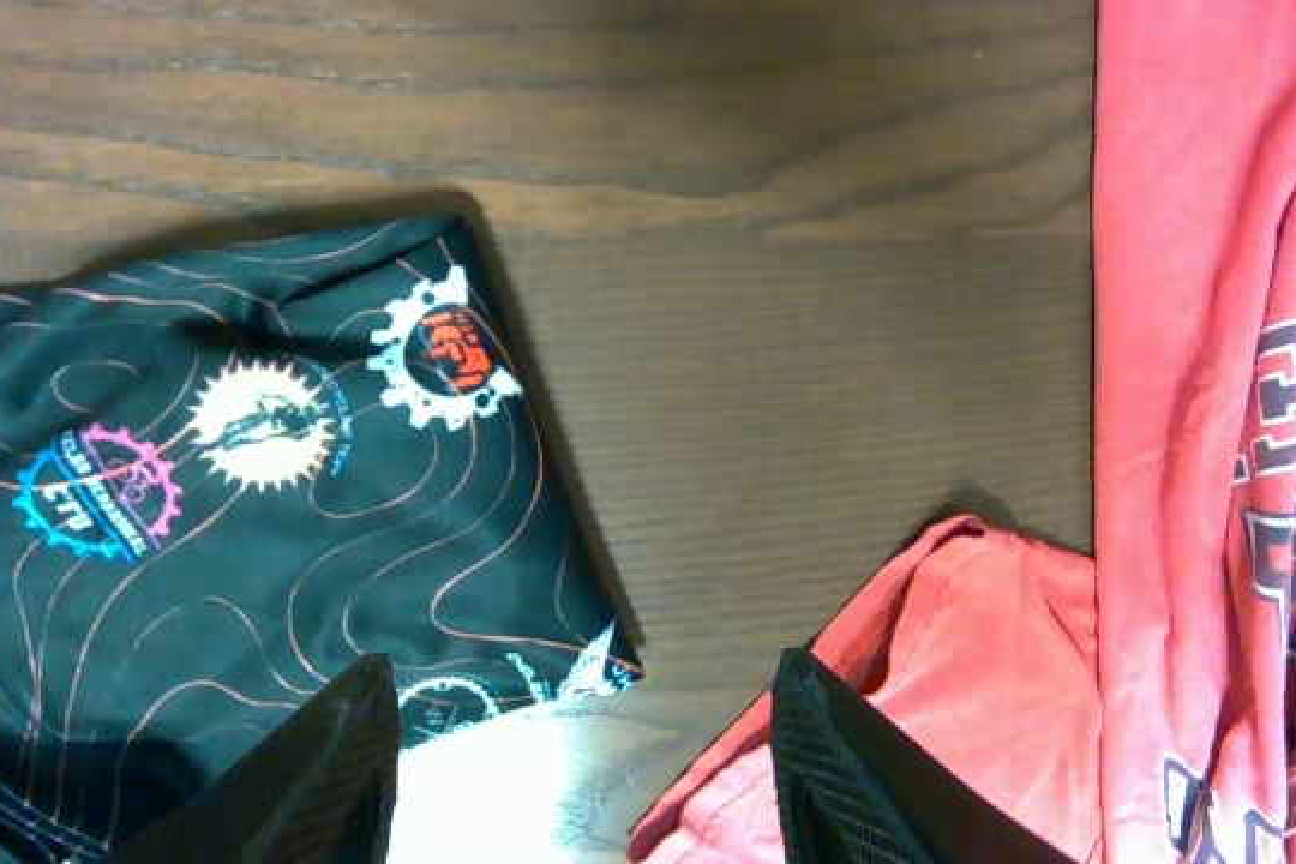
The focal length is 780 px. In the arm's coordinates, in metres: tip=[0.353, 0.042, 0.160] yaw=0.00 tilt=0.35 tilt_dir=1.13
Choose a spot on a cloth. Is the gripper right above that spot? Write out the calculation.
Cloth: at (190, 483)
Spot straight below the gripper: (506, 476)
Gap right in the picture ≈ -0.099 m
Gap up in the picture ≈ -0.001 m
Picture right, in the arm's axes = (cos(yaw), sin(yaw)) = (cos(0.00), sin(0.00)) = (1.000, 0.000)
Picture up, in the arm's axes = (-sin(yaw), cos(yaw)) = (0.000, 1.000)
Move = gap right × picture right + gap up × picture up = -0.099 × (1.000, 0.000) + (-0.001) × (0.000, 1.000) = (-0.099, -0.001) m
Goal = tip + move = (0.353, 0.042) + (-0.099, -0.001) = (0.254, 0.041) m
Distance to move = √((-0.099)² + (-0.001)²) = 0.099 m
Lined up (within 0.02 m)? 0.099 ≥ 0.02, so no
